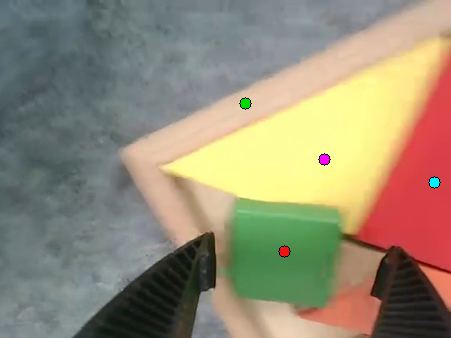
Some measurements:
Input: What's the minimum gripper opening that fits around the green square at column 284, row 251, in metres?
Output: 0.04 metres
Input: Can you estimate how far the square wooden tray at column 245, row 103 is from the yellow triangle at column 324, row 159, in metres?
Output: 0.03 metres
